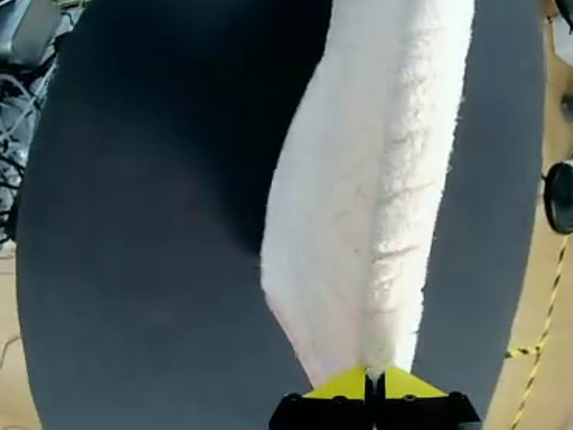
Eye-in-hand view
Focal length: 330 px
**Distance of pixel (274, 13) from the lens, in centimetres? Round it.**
About 32 cm

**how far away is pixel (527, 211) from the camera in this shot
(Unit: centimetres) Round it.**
About 39 cm

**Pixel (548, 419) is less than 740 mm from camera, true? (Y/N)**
N

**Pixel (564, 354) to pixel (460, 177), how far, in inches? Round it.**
About 82 in

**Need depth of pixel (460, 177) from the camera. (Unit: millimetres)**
About 367 mm

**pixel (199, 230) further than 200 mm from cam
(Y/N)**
Y

